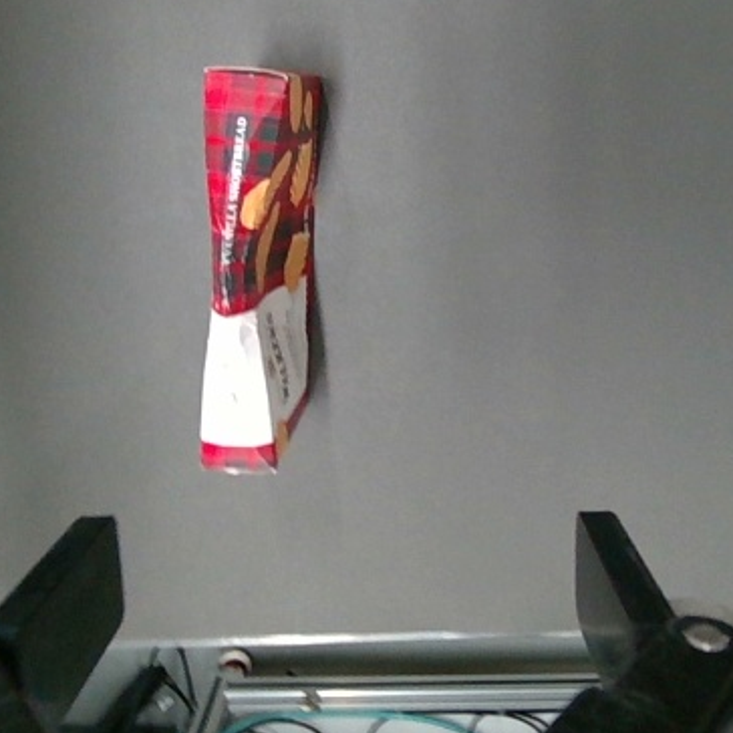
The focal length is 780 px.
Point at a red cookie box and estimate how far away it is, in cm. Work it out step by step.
Position in the image: (256, 272)
Opposite edges: (260, 470), (265, 69)
Apparent span = √((265 - 260)² + (470 - 69)²) = 401 px
Physical span ≈ 20.6 cm
Depth = focal length · physical span / apparent span = 780 · 20.6 / 401 = 40.1 cm
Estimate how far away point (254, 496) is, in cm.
53.5
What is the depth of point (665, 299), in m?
0.500
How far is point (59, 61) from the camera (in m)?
0.471
